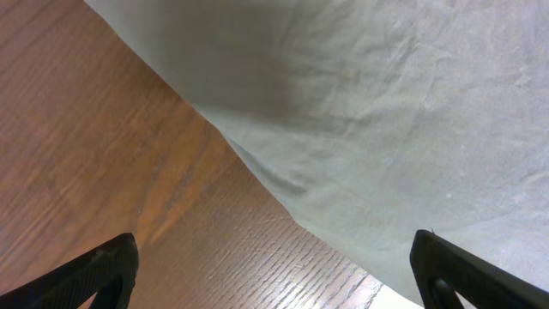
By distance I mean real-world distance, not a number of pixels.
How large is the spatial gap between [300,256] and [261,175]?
81 mm

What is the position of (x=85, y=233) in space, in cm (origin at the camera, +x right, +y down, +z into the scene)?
(-16.6, 7.1, 24.5)

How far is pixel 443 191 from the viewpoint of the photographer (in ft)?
0.617

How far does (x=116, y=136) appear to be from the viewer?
0.786 ft

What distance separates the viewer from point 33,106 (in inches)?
9.58

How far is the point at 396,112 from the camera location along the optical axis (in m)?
0.186

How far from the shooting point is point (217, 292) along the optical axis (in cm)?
23.6

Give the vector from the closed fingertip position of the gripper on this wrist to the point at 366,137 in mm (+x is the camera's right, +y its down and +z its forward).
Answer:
(64, -45, 92)

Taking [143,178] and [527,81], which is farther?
[143,178]

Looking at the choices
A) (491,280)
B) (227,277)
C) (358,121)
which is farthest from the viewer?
(227,277)

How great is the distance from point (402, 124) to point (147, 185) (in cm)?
20.7

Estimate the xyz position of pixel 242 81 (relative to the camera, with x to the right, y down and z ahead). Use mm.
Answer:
(-20, -49, 191)

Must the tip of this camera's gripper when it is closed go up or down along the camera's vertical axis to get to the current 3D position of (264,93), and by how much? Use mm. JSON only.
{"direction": "up", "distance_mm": 75}

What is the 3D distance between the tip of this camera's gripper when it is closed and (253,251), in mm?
147

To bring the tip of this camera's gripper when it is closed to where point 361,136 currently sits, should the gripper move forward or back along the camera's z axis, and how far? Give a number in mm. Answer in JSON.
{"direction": "forward", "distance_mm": 92}

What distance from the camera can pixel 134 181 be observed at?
0.787 feet

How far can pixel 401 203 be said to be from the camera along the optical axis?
189mm

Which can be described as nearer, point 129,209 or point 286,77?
point 286,77

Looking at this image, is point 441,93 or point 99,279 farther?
point 441,93

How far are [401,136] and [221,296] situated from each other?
7.56 inches

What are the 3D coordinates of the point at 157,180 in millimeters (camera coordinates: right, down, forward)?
(-98, 23, 239)

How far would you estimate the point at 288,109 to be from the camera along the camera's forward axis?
0.188 metres

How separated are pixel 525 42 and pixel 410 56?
82 millimetres

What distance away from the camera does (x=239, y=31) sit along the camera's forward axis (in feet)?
0.620

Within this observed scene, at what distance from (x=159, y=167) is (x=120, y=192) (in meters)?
0.042

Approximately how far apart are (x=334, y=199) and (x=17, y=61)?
294 millimetres

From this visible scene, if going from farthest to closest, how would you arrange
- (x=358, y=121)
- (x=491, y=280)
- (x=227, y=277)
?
(x=227, y=277) → (x=358, y=121) → (x=491, y=280)
